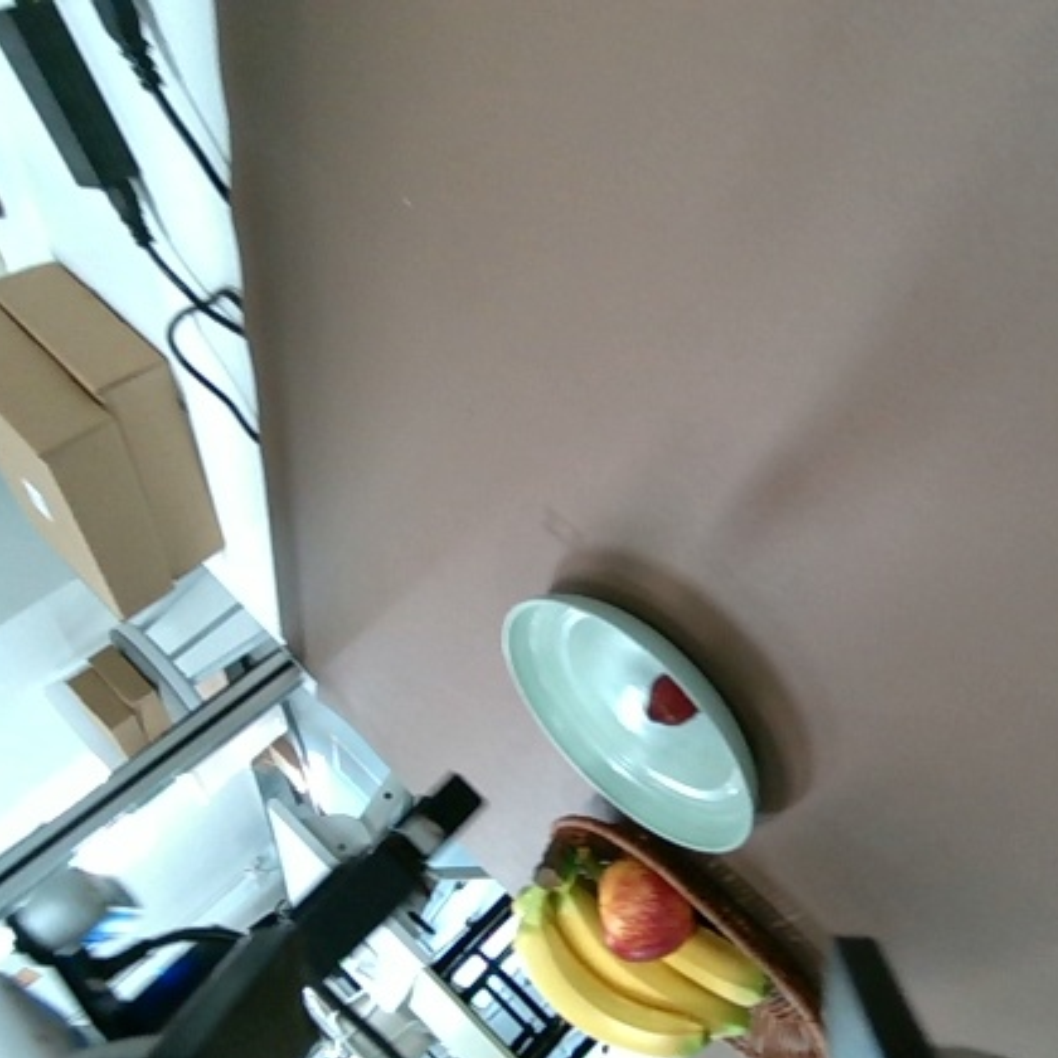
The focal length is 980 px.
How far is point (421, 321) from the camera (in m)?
0.52
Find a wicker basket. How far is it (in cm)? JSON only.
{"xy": [772, 968], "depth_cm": 65.5}
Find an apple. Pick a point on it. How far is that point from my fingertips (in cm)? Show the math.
Where the fingertips would meet: at (574, 963), depth ≈ 16.4 cm
Apple: at (646, 910), depth ≈ 67.3 cm
Ahead = object depth - fingertip depth = 67.3 - 16.4 = 50.9 cm
Right of the fingertips ≈ 1.6 cm
Down from the fingertips ≈ 14.9 cm
Total distance = √(ahead² + right² + down²) = √(50.9² + 1.6² + 14.9²) = 53.1 cm
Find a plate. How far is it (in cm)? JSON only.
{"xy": [585, 709], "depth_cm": 63.3}
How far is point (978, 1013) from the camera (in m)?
0.56
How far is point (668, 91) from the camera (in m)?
0.33
